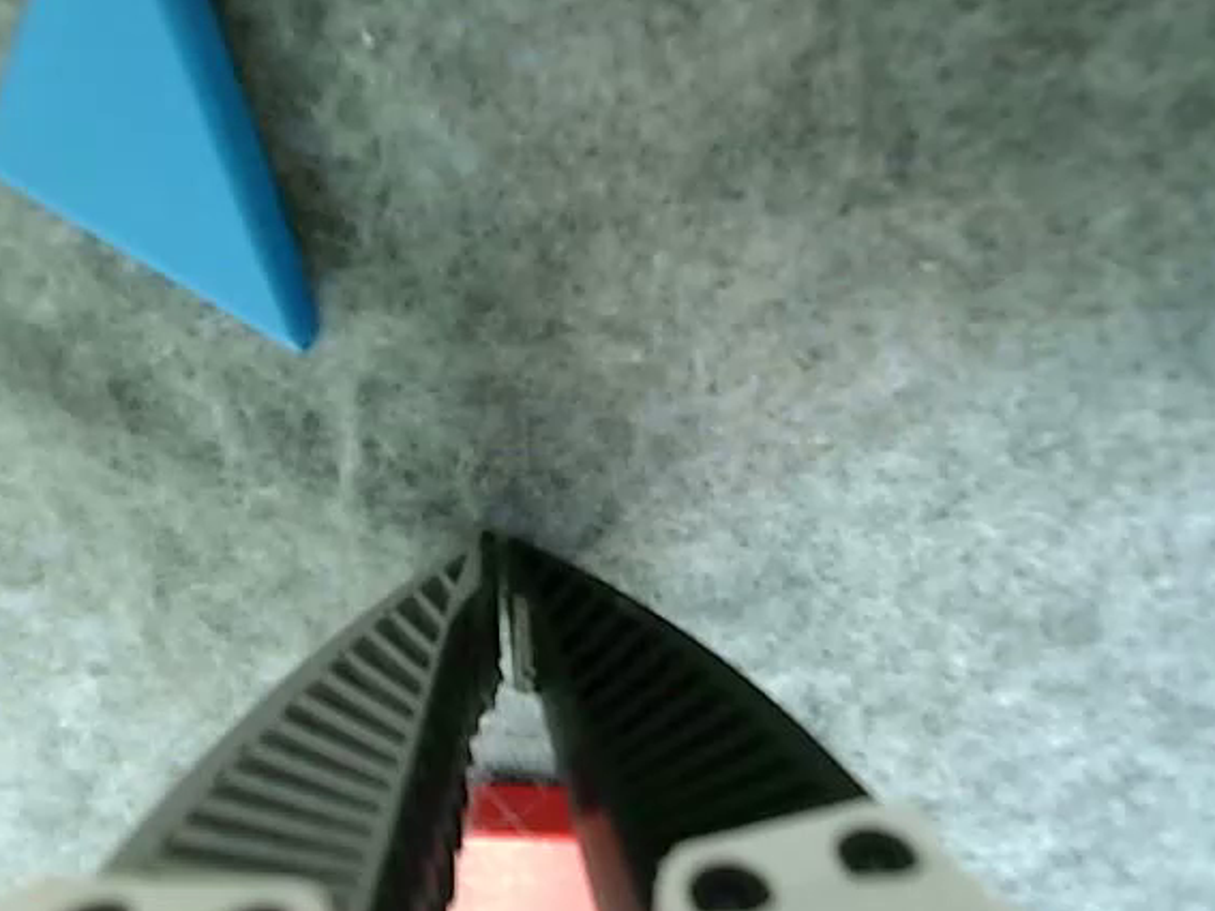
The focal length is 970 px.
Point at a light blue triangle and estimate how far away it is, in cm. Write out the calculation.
Location: (140, 114)
Opposite edges: (14, 188), (247, 108)
Apparent size = √((247 - 14)² + (188 - 108)²) = 246 px
True size ≈ 2.3 cm
Depth = focal length · true size / apparent size = 970 · 2.3 / 246 = 9.1 cm
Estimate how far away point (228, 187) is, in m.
0.09
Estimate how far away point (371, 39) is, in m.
0.09
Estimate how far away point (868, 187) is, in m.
0.09
